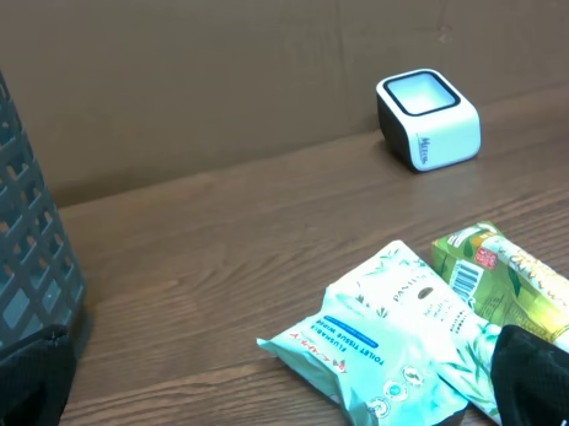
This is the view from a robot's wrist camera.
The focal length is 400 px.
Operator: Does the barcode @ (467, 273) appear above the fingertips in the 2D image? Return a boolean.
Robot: true
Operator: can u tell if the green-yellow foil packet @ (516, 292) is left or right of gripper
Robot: right
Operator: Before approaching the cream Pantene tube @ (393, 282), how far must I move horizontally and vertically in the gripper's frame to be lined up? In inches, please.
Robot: right: 3.4 and down: 4.3
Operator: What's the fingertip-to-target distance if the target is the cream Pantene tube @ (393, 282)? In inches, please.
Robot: 8.6
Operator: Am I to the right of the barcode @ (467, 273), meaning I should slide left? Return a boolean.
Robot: false
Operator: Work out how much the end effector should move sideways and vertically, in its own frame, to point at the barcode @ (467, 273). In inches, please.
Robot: right: 5.4 and down: 3.8
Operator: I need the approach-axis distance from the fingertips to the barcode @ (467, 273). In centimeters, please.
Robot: 16.5
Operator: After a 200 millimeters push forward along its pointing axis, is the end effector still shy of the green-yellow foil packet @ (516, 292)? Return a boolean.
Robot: false
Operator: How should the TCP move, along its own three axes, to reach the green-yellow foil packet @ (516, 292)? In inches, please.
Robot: right: 6.0, down: 3.4 and forward: 5.1
